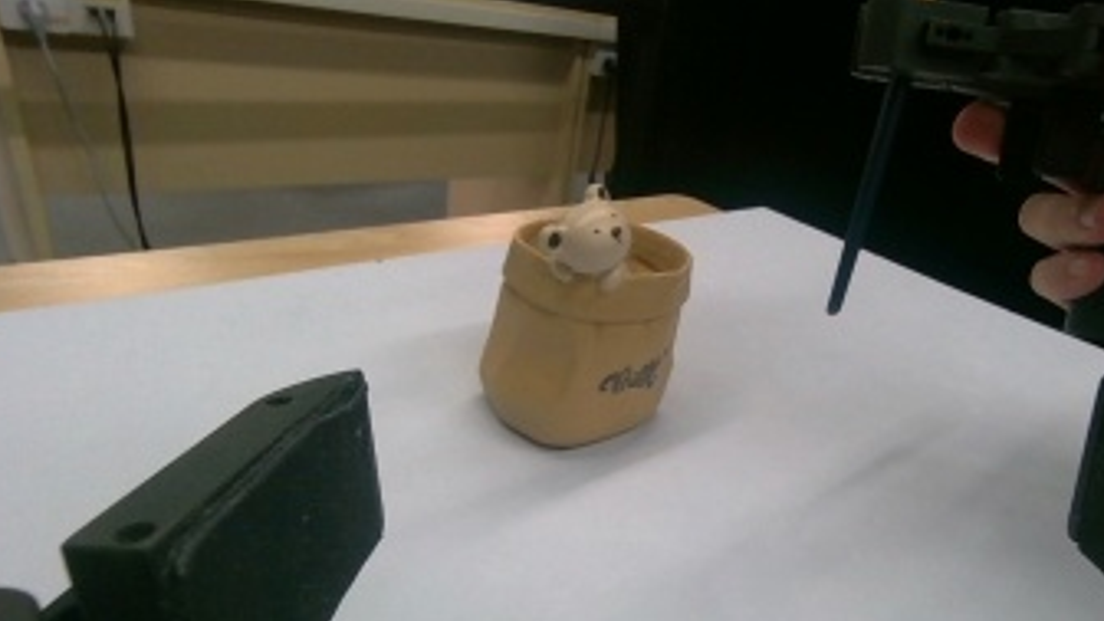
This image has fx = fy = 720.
1. Would the holder make it through a 5 cm-wide passage? Answer yes or no.
no
